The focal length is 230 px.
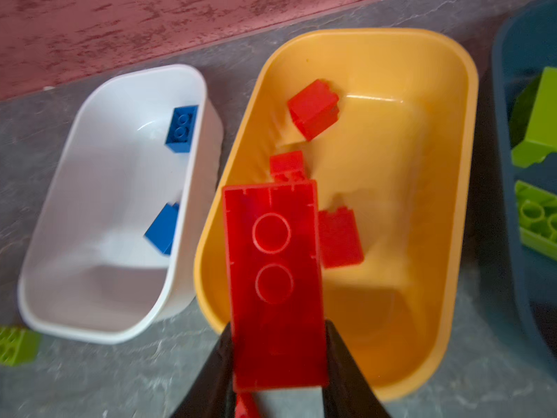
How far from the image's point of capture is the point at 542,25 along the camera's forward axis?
0.563 feet

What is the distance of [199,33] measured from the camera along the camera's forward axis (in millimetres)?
352

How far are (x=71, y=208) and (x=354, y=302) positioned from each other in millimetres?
297

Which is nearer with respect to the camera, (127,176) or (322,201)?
(322,201)

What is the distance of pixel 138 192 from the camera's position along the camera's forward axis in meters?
0.29

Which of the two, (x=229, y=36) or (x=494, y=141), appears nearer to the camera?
(x=494, y=141)

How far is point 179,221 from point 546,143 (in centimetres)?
27.2

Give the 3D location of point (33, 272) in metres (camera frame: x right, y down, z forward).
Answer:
(-0.228, 0.055, 0.216)

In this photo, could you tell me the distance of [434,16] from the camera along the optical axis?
0.26 meters

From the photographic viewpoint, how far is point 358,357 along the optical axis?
164 mm

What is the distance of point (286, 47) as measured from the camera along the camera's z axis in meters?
0.21

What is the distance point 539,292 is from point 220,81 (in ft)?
1.20

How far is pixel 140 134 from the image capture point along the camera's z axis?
1.012ft

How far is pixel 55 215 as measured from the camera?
0.23 meters

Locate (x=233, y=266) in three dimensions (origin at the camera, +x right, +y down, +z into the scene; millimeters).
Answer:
(-15, 18, 78)

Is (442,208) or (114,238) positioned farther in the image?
(114,238)

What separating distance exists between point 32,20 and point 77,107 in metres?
0.12

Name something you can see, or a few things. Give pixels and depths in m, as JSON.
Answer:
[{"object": "red oblong brick", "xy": [273, 275], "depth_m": 0.079}]
